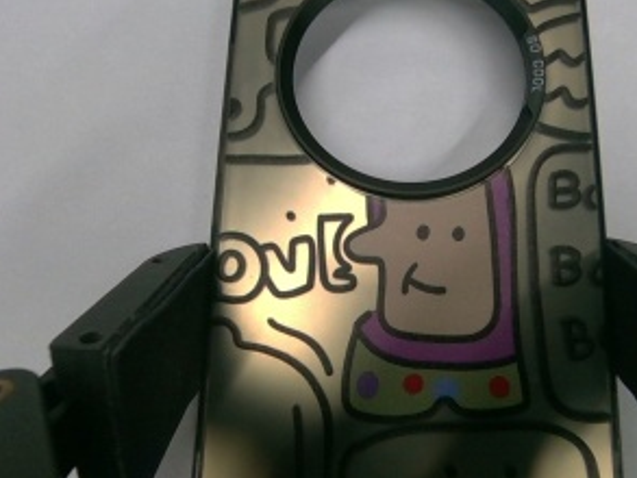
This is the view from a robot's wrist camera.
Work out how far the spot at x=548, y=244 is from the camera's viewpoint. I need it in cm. 8.1 centimeters.
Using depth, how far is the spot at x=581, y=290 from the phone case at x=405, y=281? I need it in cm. 3.1 centimeters.
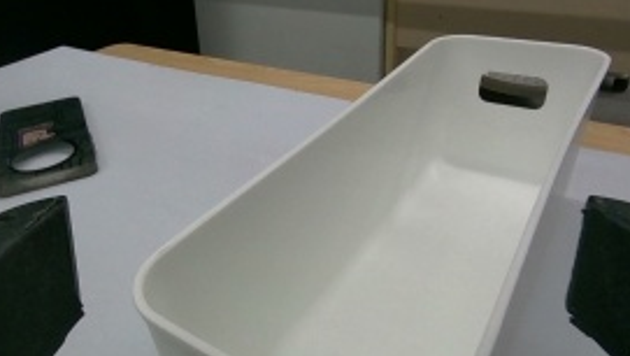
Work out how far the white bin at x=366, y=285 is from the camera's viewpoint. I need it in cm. 27.4 centimeters.
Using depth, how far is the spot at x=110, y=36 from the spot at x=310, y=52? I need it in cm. 62.9 centimeters.
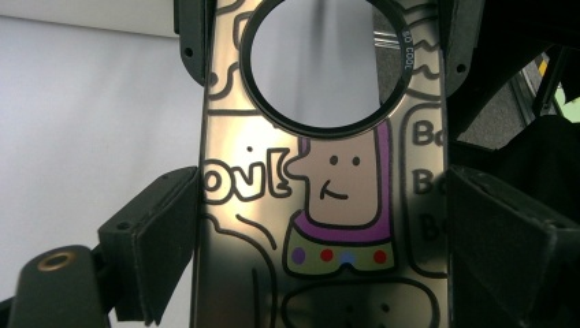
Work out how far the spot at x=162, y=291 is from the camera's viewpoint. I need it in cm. 6.6 centimeters.
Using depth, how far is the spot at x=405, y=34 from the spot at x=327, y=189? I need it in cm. 5.4 centimeters.
